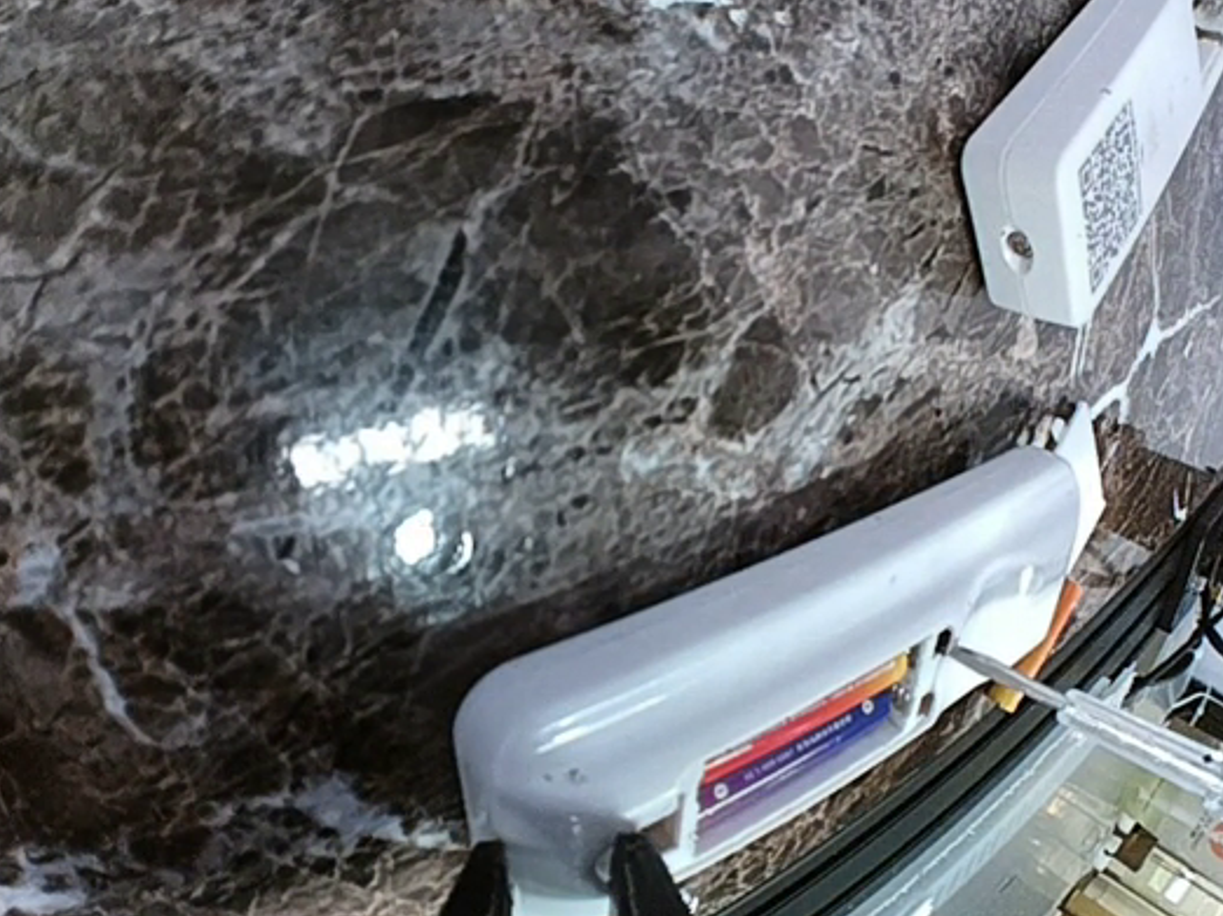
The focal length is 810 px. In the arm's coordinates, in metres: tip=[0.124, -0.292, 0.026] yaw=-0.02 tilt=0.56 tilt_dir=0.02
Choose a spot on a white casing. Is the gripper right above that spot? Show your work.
White casing: at (589, 739)
Where the gripper would land: (563, 869)
Error right in the picture: about 0.006 m
Error up in the picture: about 0.019 m
Picture right, in the arm's axes = (cos(yaw), sin(yaw)) = (cos(-0.02), sin(-0.02)) = (1.000, -0.020)
Picture up, in the arm's axes = (-sin(yaw), cos(yaw)) = (0.020, 1.000)
Move = error right * picture right + error up * picture up = 0.006 * (1.000, -0.020) + 0.019 * (0.020, 1.000) = (0.006, 0.019) m
New position = tip + move = (0.124, -0.292) + (0.006, 0.019) = (0.130, -0.273) m
Distance to move = sqrt(0.006^2 + 0.019^2) = 0.01992 m
Lined up (within 0.02 m)? 0.01992 < 0.02, so yes
